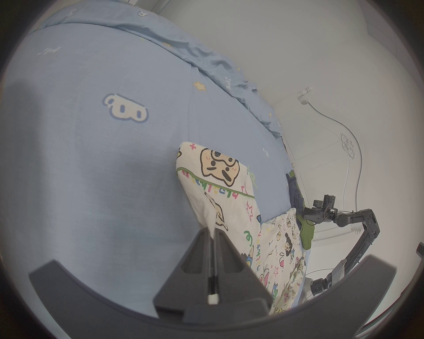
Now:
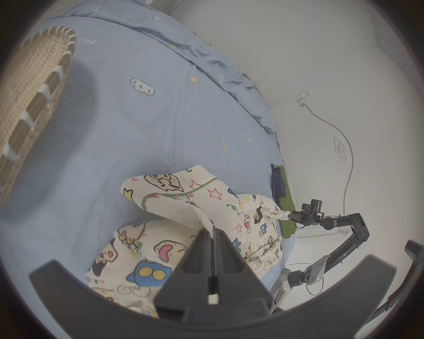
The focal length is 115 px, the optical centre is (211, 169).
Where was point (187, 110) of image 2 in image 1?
[203, 136]
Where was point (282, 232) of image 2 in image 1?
[303, 244]
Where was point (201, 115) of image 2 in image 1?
[221, 140]
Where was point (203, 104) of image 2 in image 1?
[219, 121]
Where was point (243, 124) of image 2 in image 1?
[258, 136]
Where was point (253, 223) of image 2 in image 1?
[285, 255]
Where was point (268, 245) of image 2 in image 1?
[296, 268]
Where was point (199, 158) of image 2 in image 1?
hidden
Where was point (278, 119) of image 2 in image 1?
[280, 120]
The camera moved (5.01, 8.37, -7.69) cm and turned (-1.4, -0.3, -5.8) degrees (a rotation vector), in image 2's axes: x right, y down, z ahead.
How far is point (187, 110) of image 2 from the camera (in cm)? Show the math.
Same point in image 1: (203, 136)
Lens distortion: too large to triangulate
Depth by eye ≈ 24.7 cm
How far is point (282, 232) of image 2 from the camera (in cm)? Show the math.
Same point in image 1: (303, 244)
Lens distortion: too large to triangulate
Depth by eye ≈ 50.4 cm
